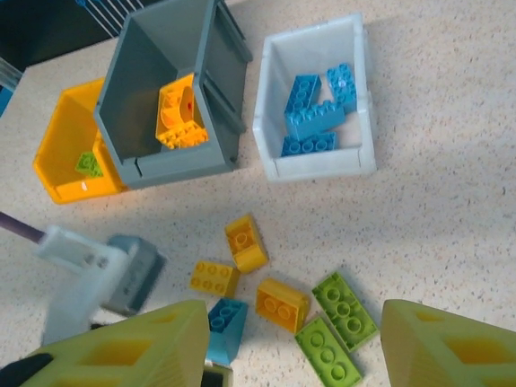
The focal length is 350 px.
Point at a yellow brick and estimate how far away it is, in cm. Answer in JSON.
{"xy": [214, 278], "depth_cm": 37.5}
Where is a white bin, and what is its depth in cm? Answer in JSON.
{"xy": [310, 49], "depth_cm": 43.2}
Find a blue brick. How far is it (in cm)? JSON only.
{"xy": [339, 76], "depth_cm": 43.6}
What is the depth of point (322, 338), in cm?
31.4
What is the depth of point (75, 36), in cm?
74.7
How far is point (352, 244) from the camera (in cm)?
35.9
